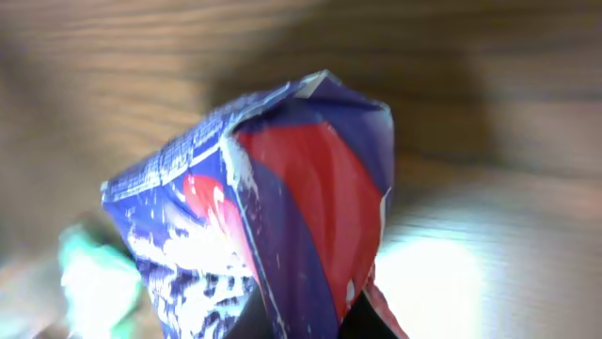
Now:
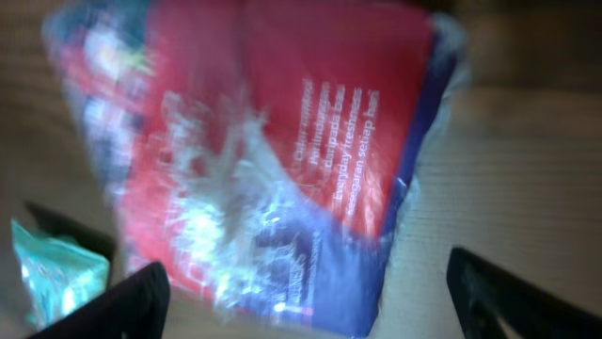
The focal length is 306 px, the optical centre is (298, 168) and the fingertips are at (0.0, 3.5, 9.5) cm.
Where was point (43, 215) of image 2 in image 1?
[98, 226]
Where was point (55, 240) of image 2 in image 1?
[101, 251]
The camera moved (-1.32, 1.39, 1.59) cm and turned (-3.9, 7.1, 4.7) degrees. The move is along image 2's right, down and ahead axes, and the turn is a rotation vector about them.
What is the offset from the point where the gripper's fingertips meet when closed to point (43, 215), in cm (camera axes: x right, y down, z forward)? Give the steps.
Same point in image 1: (98, 226)
Lens distortion: small
Without the rotation = (98, 226) rotated by (3.9, -7.1, -4.7) degrees = (47, 228)
Parallax in y = 228 − 215 = 13 px
Pixels from centre = 228 − 168 = 60 px
Depth = (focal length × move down − pixels from centre × move ahead) ÷ parallax = (306 × 1.39 − 60 × 1.59) ÷ 13 = (425.34 − 95.4) ÷ 13 = 329.94 ÷ 13 = 25.4 cm
Right of the camera ≈ -21.4 cm
Down from the camera ≈ 3.9 cm
Offset = (right, down, depth) − fingertips = (-21.4, 3.9, 25.4) − (0.0, 3.5, 9.5) = (-21.4, 0.4, 15.9) cm
Would the fingertips close on that exact spot? no
